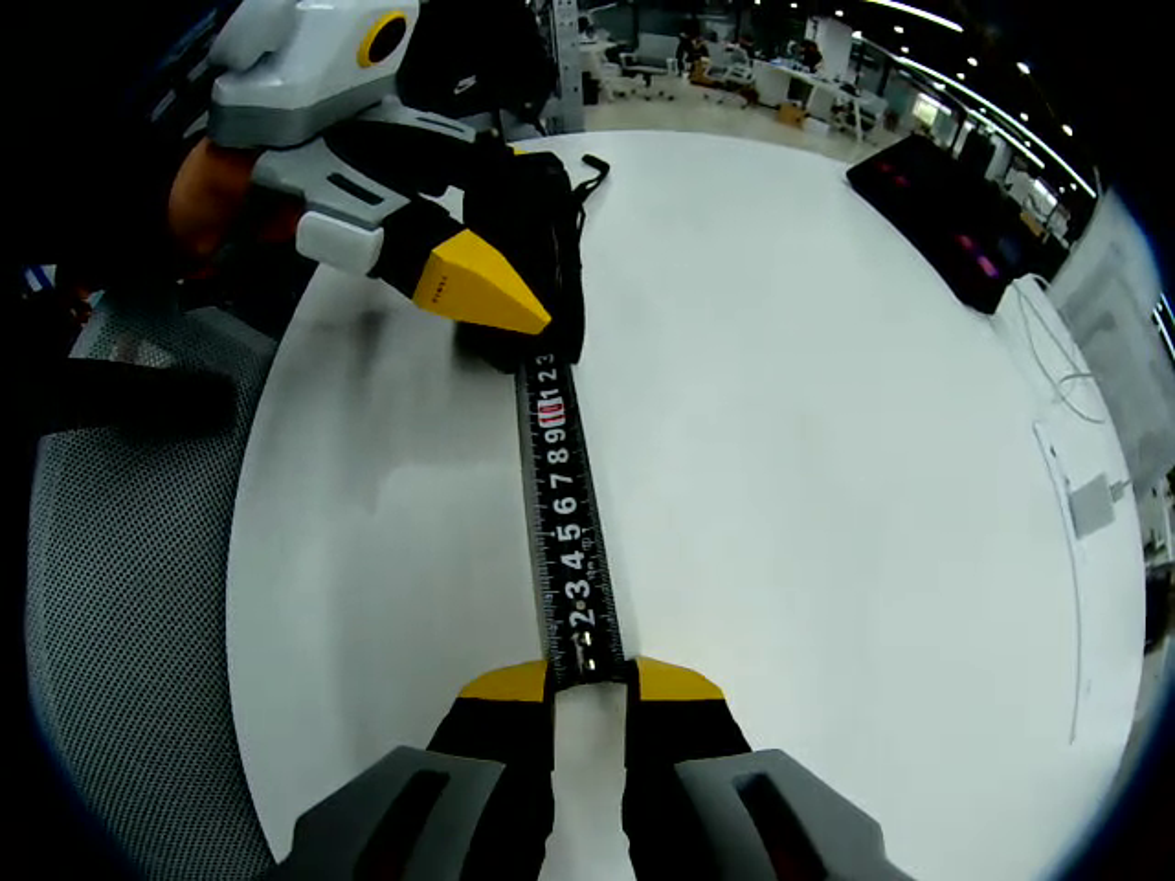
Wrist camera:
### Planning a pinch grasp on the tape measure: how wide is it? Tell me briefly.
I'd put it at 2.3 centimeters.

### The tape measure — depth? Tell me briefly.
Looks like 10.8 centimeters.

